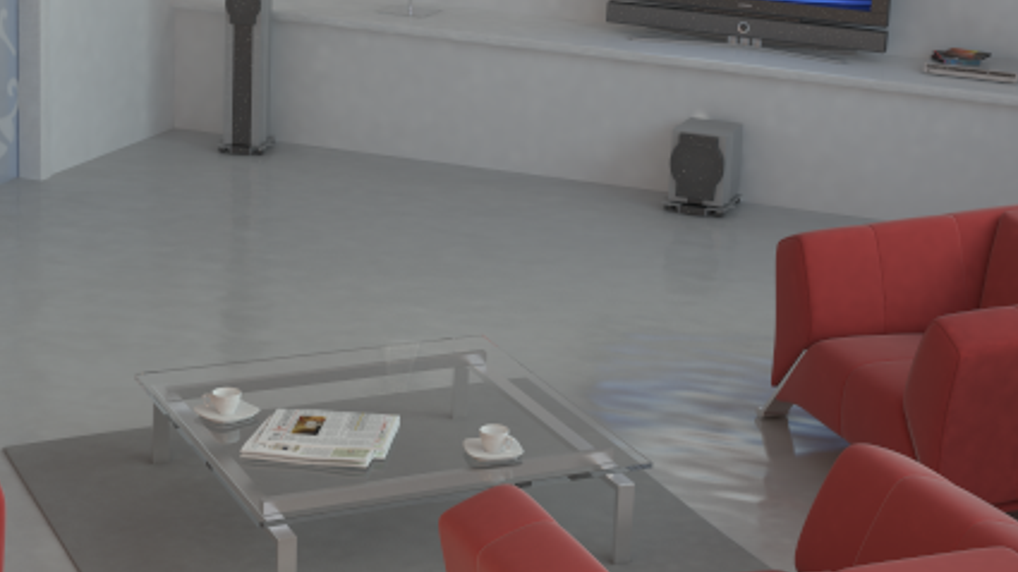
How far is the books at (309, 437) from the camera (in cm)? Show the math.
Endpoints: (253, 433), (393, 440)
True span ≈ 38.2 cm
Apparent span = √((393 − 253)² + (440 − 433)²) = 140 px
Focal length ≈ 2120 px
Depth = focal length × true span ÷ apparent span = 2120 × 38.2 ÷ 140 = 578.5 cm
